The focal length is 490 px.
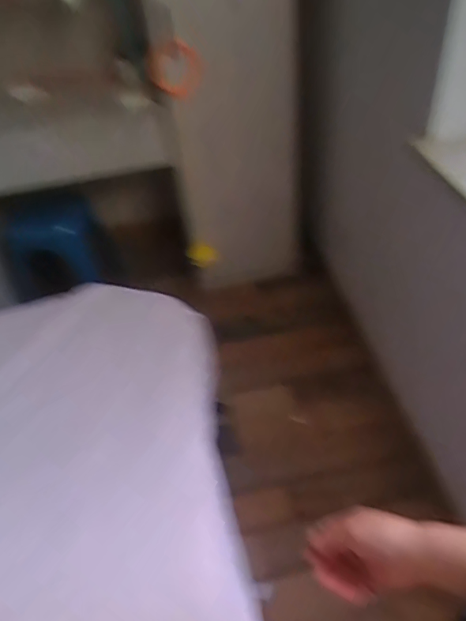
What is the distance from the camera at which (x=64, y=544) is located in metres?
0.768

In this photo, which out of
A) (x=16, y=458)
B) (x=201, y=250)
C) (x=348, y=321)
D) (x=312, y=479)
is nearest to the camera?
(x=16, y=458)

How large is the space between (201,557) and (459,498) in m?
1.024

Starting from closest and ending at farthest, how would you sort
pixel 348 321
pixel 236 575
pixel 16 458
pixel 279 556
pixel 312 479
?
pixel 236 575, pixel 16 458, pixel 279 556, pixel 312 479, pixel 348 321

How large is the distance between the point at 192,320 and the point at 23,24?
1325 millimetres

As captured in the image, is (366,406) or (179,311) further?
(366,406)

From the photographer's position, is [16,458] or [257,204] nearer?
[16,458]

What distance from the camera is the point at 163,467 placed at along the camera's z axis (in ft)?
2.729

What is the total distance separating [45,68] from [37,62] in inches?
1.25

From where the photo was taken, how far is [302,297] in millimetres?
2081

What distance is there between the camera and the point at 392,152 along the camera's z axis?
1.169m

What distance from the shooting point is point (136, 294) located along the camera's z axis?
1.235m

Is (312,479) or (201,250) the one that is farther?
(201,250)

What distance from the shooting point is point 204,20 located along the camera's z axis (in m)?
1.382

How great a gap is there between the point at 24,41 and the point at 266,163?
994mm

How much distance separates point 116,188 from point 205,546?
1.385 metres

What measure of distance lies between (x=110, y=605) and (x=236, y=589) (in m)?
0.184

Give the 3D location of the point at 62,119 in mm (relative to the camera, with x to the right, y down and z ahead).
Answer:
(-736, -824, 2116)

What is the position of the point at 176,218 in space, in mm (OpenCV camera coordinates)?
(-223, -364, 1935)

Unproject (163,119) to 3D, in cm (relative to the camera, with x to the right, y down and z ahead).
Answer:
(-24.6, -67.2, 172.5)

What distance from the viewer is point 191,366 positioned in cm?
112.0

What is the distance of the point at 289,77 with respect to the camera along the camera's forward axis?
152.3cm

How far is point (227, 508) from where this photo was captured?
82.6 centimetres
